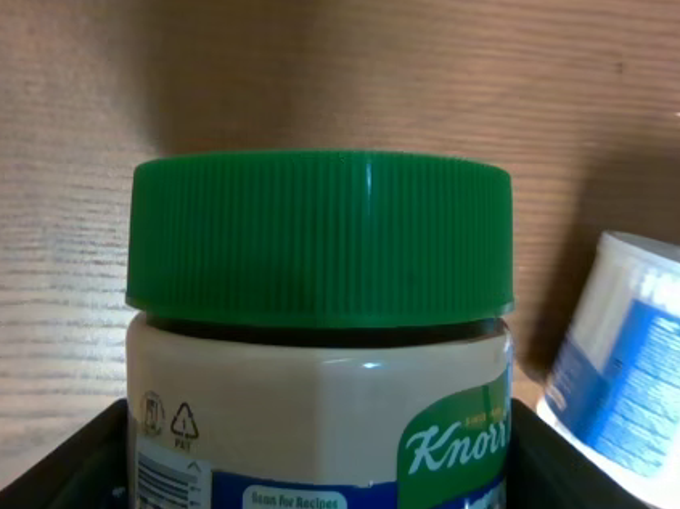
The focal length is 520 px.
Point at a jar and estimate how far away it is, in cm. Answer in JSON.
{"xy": [322, 257], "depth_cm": 6.4}
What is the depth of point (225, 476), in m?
0.065
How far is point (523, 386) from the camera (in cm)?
24.4
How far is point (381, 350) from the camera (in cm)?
6.5
